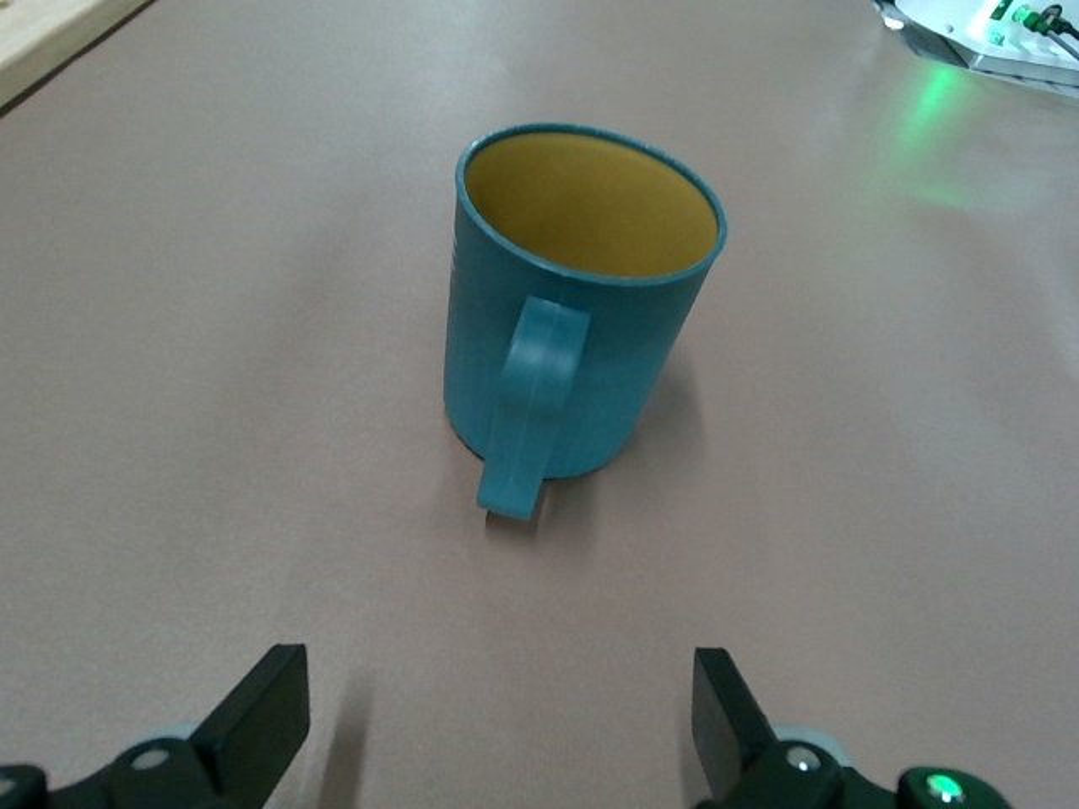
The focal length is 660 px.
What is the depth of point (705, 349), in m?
0.300
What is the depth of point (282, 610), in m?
0.188
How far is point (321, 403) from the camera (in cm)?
23.9
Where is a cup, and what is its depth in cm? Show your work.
Location: (590, 236)
Edges: (575, 474), (595, 129)
Span in pixels = sqrt((595 - 575)^2 + (474 - 129)^2) = 346 px
Real span ≈ 11.7 cm
Depth = focal length * real span / span in pixels = 660 * 11.7 / 346 = 22.3 cm
